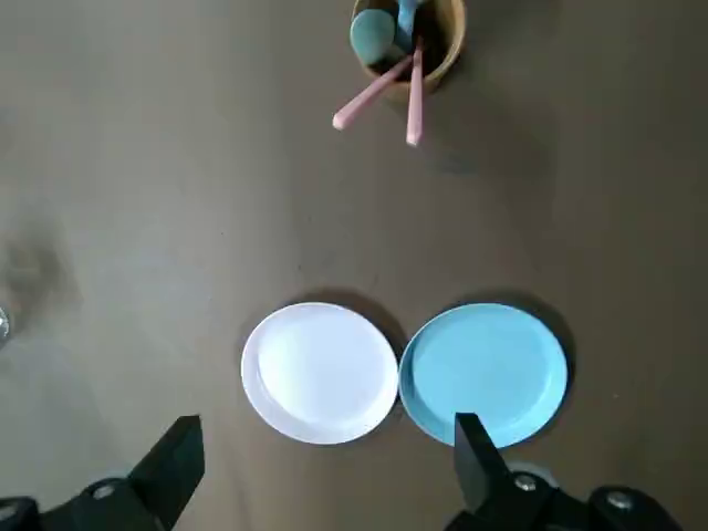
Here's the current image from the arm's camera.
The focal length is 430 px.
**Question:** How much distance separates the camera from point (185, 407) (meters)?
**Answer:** 0.550 meters

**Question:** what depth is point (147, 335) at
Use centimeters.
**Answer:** 52.6 centimeters

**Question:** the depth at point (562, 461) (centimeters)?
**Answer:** 51.5 centimeters

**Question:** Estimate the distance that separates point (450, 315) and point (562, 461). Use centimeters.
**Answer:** 23.8 centimeters

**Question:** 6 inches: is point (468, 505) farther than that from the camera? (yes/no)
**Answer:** no

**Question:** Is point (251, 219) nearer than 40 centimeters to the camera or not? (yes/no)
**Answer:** no

